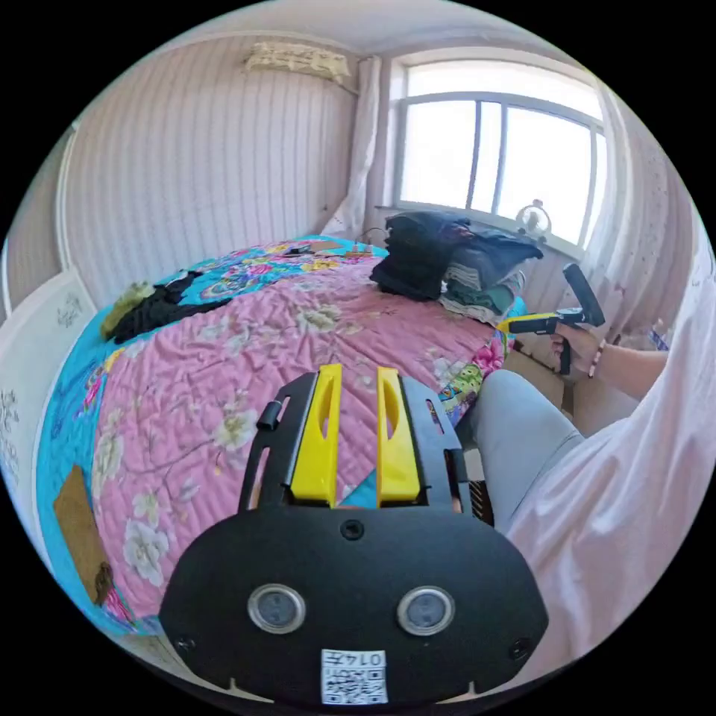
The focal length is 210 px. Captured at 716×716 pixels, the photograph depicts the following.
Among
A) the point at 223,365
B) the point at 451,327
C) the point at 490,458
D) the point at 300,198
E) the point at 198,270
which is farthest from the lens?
the point at 300,198

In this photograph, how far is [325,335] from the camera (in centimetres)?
64.0

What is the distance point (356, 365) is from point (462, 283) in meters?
0.60

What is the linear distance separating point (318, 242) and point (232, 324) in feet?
4.64

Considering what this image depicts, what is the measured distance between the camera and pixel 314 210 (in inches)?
77.50

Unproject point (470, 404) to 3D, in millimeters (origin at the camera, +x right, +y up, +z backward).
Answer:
(310, -113, -534)

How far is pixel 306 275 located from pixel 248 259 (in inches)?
30.00

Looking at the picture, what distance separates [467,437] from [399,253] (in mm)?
742

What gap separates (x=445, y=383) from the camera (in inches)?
20.03

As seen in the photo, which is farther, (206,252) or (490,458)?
(206,252)

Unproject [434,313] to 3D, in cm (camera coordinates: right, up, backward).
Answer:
(28.2, 19.3, -75.8)

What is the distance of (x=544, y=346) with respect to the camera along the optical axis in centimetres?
144.7

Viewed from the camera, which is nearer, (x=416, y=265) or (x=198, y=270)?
(x=416, y=265)

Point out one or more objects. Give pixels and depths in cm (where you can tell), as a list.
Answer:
- grey trouser leg [514, 432]: 34.6 cm
- black garment [160, 309]
- pink floral quilt [283, 350]: 58.3 cm
- window [507, 164]

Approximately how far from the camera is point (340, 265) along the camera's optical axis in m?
1.21

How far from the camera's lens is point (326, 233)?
2028mm

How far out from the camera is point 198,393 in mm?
432

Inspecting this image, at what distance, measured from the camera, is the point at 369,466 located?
14.22 inches
